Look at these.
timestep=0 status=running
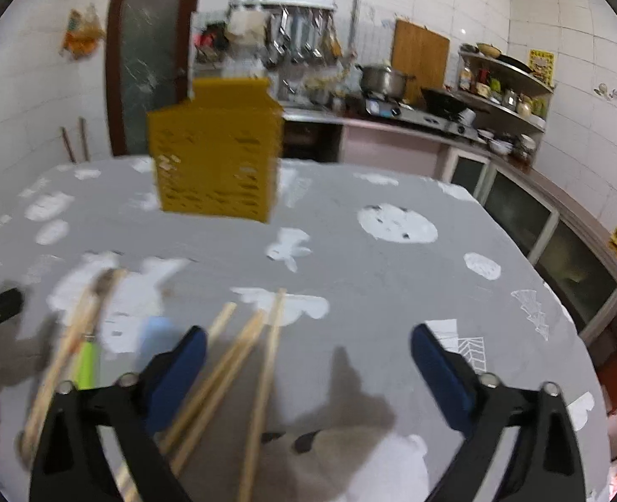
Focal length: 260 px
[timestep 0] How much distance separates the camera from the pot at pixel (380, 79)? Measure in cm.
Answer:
102.0 centimeters
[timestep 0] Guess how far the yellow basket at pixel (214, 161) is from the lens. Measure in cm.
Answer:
26.0 centimeters
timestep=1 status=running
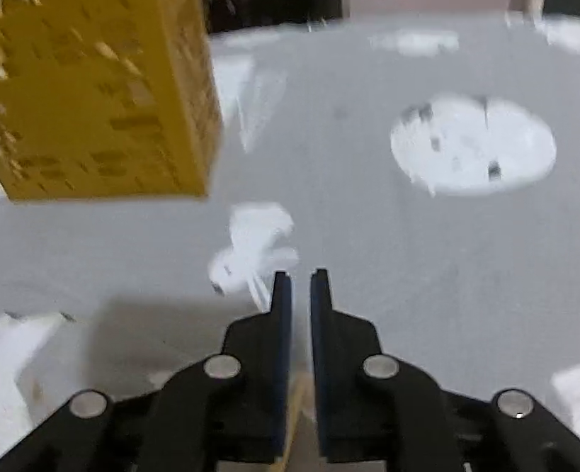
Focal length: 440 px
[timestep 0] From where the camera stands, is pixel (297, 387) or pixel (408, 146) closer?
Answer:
Pixel (297, 387)
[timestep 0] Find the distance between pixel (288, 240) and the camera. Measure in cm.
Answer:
27.7 centimeters
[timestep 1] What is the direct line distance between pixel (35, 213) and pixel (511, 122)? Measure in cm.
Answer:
32.4 centimeters
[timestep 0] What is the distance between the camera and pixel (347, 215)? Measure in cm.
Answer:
32.7 centimeters
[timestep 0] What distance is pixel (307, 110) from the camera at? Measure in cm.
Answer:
105.3 centimeters
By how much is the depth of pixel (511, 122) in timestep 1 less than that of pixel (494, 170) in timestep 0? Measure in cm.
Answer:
86.3 centimeters
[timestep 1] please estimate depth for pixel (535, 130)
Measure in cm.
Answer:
25.7 centimeters
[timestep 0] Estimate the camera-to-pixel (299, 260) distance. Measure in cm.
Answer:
25.4 centimeters
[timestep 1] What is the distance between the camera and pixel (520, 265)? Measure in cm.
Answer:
19.5 centimeters
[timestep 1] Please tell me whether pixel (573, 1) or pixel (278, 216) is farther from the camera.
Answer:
Pixel (573, 1)
